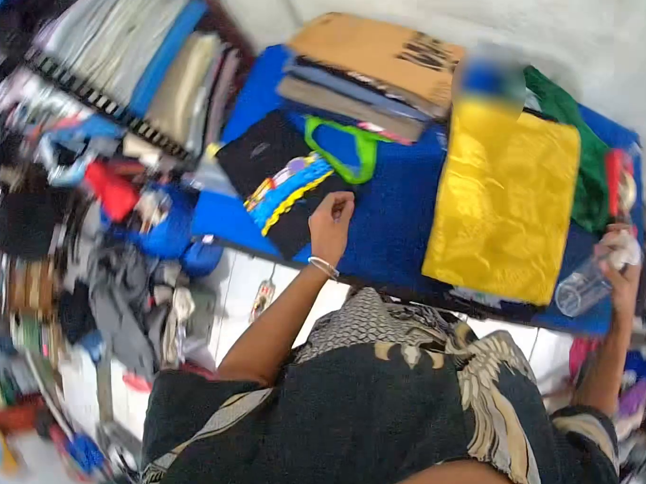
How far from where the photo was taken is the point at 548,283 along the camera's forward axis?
12.38 inches

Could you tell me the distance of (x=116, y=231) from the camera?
120.6cm

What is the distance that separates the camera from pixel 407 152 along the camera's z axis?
0.53 m

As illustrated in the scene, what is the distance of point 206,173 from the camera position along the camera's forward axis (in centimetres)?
66.2

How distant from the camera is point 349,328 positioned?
303mm

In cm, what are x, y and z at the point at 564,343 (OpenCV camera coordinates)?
(120.1, 52.7, 102.0)

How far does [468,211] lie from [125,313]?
4.099 feet

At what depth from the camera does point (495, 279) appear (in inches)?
13.36

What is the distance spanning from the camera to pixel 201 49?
539mm

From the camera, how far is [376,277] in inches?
22.48

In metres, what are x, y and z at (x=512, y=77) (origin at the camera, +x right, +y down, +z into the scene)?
(0.362, -0.321, 0.408)

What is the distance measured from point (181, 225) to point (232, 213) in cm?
68.5

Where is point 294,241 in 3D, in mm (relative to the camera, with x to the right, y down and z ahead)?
(-60, 0, 601)

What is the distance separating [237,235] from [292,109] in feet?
1.05

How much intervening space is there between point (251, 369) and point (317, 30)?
616 millimetres

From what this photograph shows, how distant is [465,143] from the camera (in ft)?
1.17
